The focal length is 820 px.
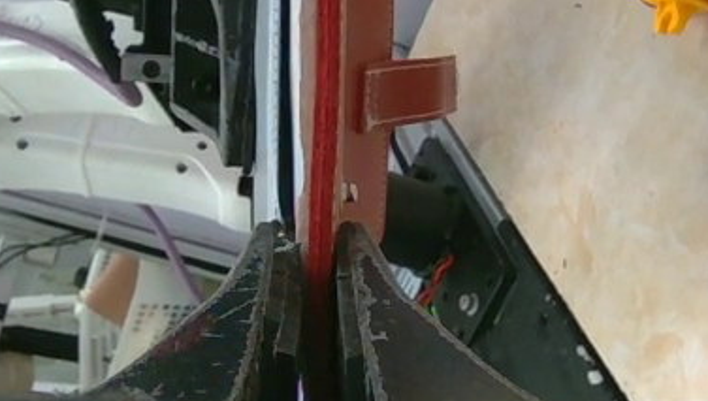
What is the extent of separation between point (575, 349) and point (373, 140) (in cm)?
31.0

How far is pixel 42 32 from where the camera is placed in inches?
16.29

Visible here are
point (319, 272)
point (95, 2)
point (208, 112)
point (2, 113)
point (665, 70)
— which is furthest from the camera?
point (2, 113)

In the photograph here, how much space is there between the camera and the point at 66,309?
140.6 cm

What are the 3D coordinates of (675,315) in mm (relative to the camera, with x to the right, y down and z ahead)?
(141, 50, 364)

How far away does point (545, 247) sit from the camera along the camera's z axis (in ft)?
1.56

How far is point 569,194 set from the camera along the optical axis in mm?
464

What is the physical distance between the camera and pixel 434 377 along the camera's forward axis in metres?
0.08

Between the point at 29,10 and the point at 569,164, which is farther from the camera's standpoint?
the point at 569,164

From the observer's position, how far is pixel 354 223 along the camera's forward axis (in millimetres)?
136

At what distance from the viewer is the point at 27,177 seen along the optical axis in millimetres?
507

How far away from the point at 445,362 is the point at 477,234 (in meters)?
0.45

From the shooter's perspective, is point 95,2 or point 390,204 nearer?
point 95,2

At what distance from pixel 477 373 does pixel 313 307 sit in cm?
4.4

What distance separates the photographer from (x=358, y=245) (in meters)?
0.12

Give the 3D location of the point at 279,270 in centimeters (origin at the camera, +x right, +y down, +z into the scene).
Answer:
(-1.0, 0.9, 11.5)

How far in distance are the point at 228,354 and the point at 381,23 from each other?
7.6 centimetres

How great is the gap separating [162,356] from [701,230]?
0.32 metres

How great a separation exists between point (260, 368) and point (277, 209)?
0.194ft

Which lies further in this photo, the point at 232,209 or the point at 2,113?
the point at 232,209

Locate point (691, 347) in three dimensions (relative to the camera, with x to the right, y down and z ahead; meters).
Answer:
(0.142, 0.061, 0.350)

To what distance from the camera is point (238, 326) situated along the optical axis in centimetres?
9.4

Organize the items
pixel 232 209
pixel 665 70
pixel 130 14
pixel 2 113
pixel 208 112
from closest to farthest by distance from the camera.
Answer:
1. pixel 208 112
2. pixel 130 14
3. pixel 665 70
4. pixel 2 113
5. pixel 232 209
